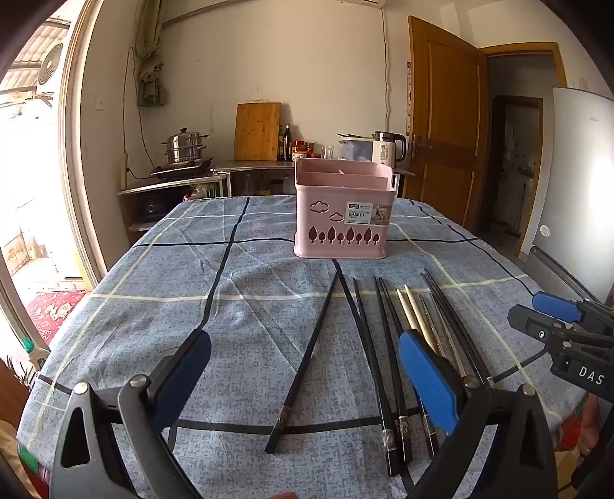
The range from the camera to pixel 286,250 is three hundred seventy millimetres.
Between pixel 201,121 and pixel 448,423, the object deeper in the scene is pixel 201,121.
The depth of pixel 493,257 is three hundred fifty-nine millimetres.
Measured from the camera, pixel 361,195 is three hundred nine millimetres away.
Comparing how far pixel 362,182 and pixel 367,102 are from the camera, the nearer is pixel 362,182.
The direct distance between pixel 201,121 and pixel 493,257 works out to one thousand eight hundred four millimetres.
